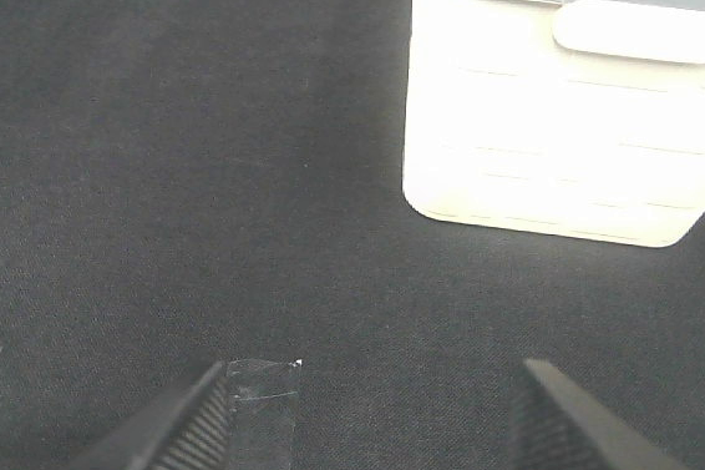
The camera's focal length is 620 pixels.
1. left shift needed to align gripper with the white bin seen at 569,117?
Nope
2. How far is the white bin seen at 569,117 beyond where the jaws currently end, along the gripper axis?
~27.1 cm
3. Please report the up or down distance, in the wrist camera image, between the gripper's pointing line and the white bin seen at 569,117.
Up 1.0 cm
